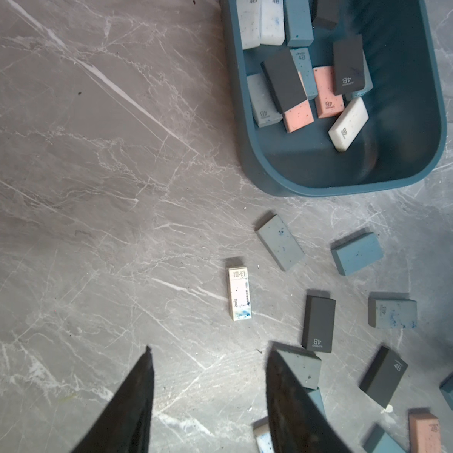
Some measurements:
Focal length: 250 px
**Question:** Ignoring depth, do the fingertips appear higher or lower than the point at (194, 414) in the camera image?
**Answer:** higher

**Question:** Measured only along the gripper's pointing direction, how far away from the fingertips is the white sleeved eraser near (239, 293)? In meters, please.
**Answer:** 0.108 meters

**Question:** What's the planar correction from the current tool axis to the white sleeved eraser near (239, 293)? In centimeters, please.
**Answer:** right by 2.4 centimeters / down by 6.3 centimeters

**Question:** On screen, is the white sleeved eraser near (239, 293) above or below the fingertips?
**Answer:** above

